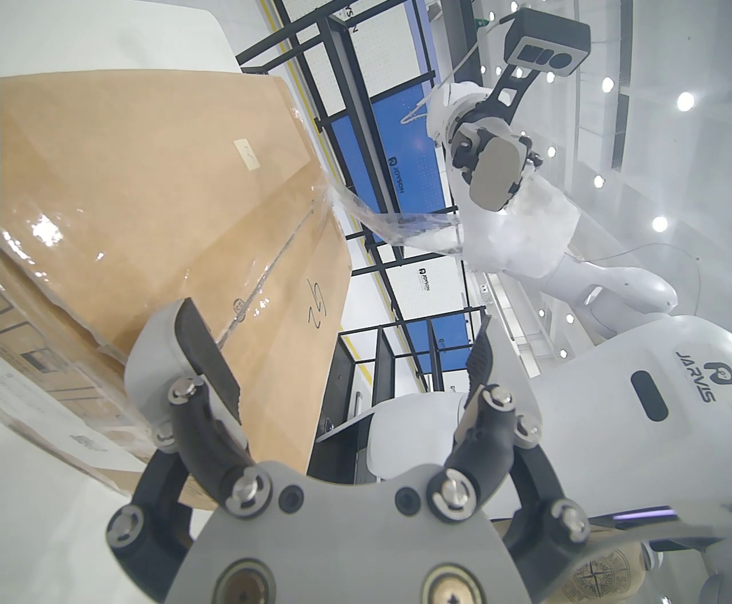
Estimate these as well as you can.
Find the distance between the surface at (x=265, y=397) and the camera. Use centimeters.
15.9 centimeters.
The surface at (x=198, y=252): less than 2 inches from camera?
No.
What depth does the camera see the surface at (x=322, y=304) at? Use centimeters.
26.5 centimeters.
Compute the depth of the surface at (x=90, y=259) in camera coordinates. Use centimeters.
8.4 centimeters.
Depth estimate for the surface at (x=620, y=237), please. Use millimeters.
3269 millimeters.
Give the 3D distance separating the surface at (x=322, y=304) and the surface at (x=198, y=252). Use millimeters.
145 millimeters.
